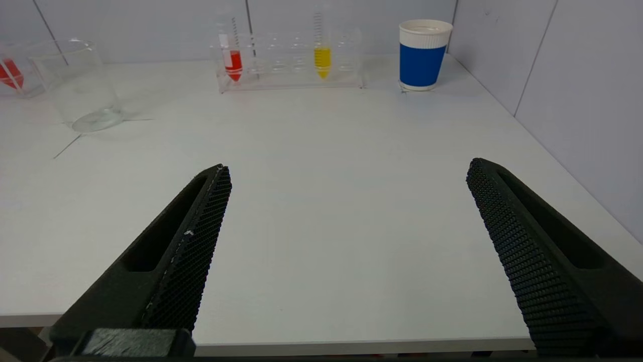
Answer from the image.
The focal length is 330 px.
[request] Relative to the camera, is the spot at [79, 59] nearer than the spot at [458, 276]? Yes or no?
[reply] no
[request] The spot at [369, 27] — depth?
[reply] 64.2 cm
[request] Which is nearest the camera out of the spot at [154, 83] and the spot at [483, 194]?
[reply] the spot at [483, 194]
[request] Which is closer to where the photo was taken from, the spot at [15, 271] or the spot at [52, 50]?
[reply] the spot at [15, 271]
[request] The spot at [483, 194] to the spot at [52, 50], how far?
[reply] 57.2 cm
